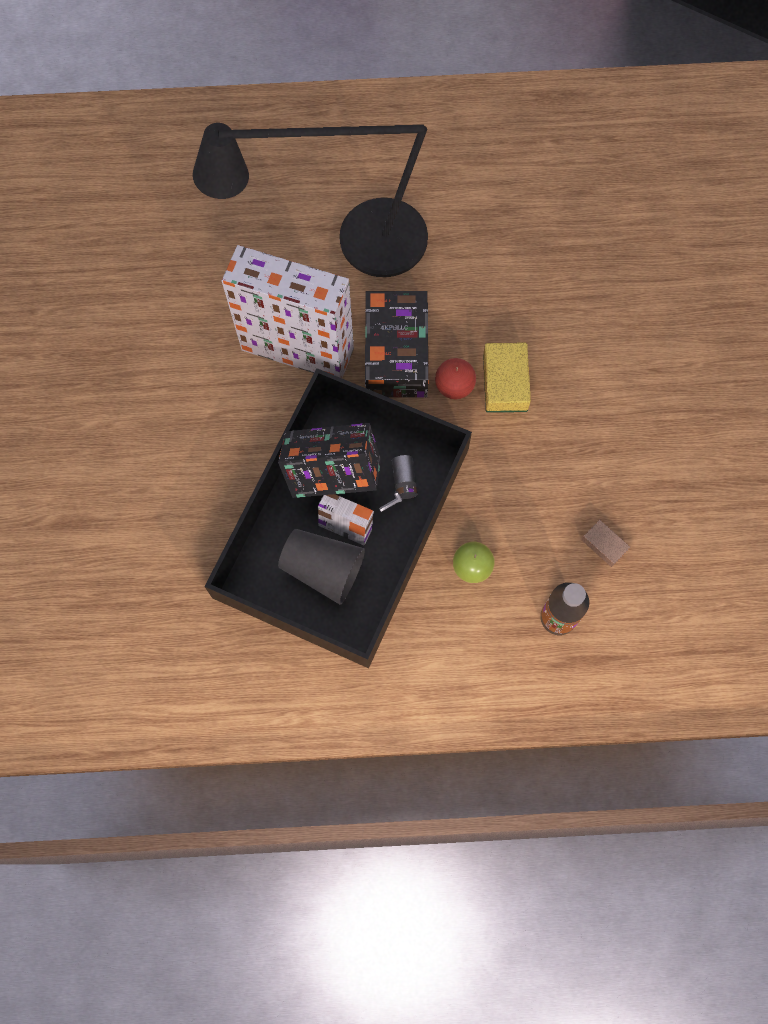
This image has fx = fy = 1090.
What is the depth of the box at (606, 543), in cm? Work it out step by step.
Physical span ≈ 6.1 cm
Edge pixels: (590, 529), (620, 556)
Span in the image = √((620 - 590)² + (556 - 529)²) = 40 px
Depth = focal length · physical span / span in the image = 1090 · 6.1 / 40 = 166.2 cm
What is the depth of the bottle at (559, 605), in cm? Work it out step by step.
Physical span ≈ 5.2 cm
Edge pixels: (549, 598), (580, 619)
Span in the image = √((580 - 549)² + (619 - 598)²) = 37 px
Depth = focal length · physical span / span in the image = 1090 · 5.2 / 37 = 153.2 cm
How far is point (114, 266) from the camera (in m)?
1.82
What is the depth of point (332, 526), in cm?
165.3
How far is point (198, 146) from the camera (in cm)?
189.5
